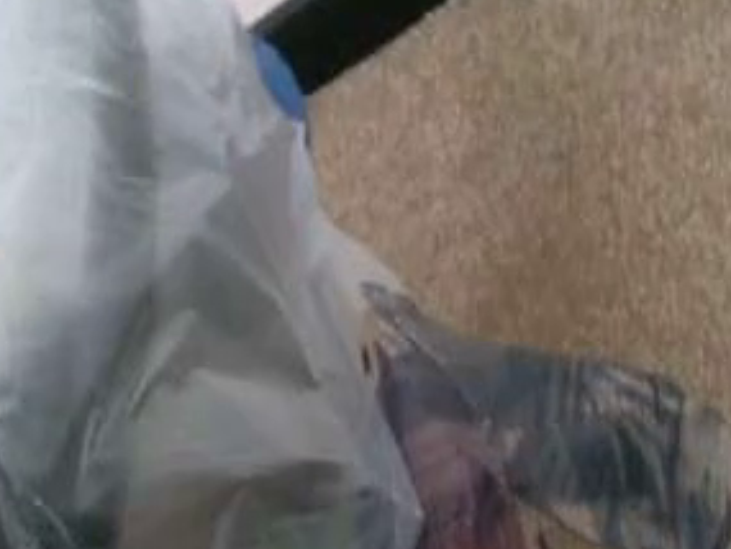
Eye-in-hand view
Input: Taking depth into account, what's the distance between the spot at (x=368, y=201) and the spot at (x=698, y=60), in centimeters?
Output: They're about 18.3 centimeters apart.
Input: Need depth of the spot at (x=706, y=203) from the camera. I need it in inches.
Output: I'd estimate 14.0 inches.
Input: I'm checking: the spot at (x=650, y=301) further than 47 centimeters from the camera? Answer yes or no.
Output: no
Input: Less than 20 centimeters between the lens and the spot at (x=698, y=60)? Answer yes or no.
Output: no
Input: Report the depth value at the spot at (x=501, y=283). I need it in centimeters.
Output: About 40.2 centimeters from the camera.
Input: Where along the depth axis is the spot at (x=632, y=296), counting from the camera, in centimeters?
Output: Close to 36.0 centimeters.
